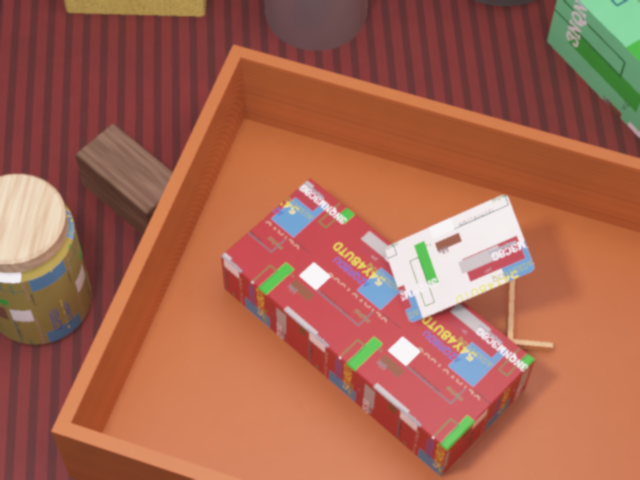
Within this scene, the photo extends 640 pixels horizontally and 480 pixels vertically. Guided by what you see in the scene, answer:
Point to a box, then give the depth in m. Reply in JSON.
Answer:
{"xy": [369, 329], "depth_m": 0.881}

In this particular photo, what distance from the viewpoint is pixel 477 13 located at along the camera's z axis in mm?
1073

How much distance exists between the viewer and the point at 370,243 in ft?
2.99

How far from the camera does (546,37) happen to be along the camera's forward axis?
1.06 metres

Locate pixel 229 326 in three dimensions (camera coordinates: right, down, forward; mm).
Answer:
(-60, 57, 932)

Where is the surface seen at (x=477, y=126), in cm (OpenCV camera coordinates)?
(10.4, -7.5, 93.2)

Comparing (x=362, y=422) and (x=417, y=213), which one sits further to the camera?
(x=417, y=213)

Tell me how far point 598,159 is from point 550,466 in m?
0.20

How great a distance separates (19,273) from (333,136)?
10.28 inches

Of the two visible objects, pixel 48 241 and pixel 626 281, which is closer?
pixel 48 241

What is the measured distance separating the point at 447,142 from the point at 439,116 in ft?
0.09

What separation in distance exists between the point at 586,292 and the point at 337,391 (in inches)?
7.24

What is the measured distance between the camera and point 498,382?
864mm

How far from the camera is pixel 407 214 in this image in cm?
97.8

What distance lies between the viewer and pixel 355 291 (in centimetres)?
89.5

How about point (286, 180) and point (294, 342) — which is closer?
point (294, 342)

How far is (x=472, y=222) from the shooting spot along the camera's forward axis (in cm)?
88.4

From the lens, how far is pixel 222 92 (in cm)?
94.0
